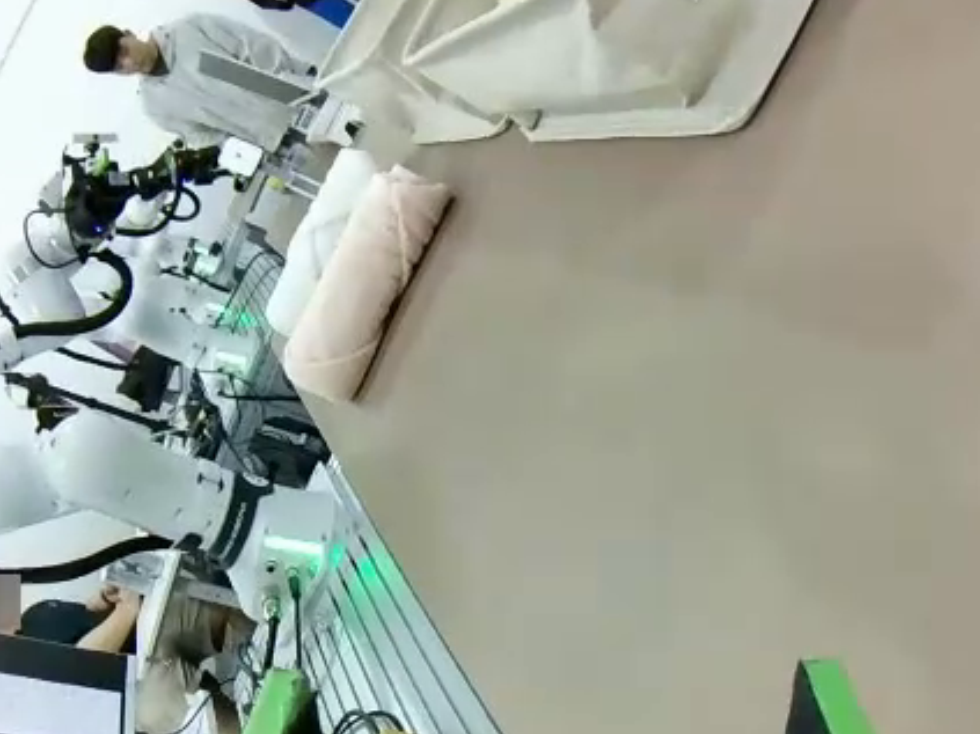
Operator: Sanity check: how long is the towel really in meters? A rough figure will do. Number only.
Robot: 0.22
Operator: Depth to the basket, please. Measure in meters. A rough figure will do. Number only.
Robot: 0.36
